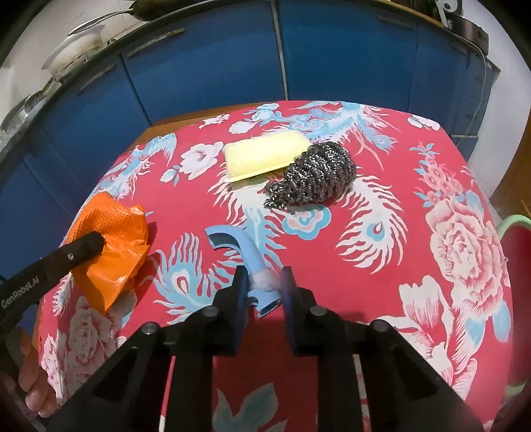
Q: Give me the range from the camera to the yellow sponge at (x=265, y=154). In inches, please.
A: 7.0 inches
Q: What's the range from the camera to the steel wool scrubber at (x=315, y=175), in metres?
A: 0.136 metres
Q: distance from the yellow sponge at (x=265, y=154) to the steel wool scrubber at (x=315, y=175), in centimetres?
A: 6.2 centimetres
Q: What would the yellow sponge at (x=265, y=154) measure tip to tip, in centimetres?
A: 8.2 centimetres
